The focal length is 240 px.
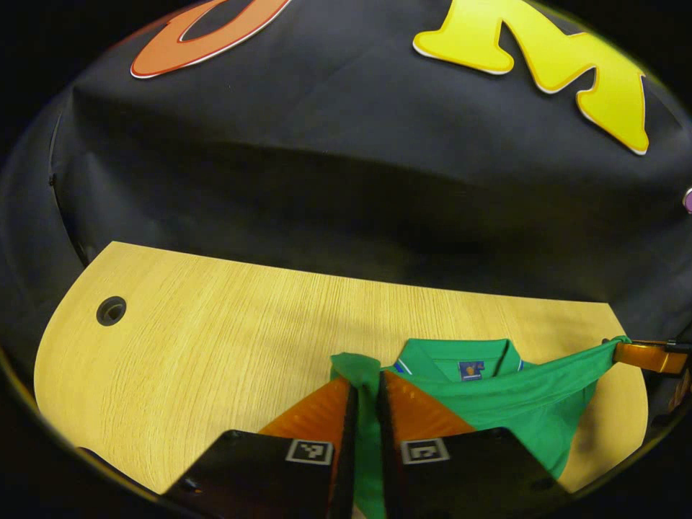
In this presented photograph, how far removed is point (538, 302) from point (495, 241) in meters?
0.165

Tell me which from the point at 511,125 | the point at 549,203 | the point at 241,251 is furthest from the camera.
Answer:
the point at 241,251

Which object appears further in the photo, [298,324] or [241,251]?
[241,251]

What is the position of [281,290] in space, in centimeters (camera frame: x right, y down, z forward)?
(-7.4, 4.0, 25.5)

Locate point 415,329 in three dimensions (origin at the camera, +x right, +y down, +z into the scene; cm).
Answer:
(7.4, 8.6, 23.0)

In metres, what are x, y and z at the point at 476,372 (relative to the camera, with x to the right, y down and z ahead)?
(0.134, 0.136, 0.187)

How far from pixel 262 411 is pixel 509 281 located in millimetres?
353

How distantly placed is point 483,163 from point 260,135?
0.206 meters

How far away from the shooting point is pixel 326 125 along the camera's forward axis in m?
0.165

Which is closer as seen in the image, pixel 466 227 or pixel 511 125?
pixel 511 125

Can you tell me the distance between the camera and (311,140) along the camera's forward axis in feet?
0.578

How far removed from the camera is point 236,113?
6.10 inches

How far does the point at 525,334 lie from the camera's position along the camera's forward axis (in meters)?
0.221

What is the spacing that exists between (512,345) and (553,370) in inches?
2.93

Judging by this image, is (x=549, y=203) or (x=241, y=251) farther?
(x=241, y=251)

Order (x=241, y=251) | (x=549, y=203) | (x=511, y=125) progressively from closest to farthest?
(x=511, y=125) < (x=549, y=203) < (x=241, y=251)

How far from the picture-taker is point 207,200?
0.746 ft

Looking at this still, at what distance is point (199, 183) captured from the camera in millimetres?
211

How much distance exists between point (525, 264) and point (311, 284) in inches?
11.33

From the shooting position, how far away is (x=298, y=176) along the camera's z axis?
0.203 meters

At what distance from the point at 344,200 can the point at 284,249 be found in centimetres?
10.1

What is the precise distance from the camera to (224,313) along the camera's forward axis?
21.9 cm

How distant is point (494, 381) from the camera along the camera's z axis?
168mm
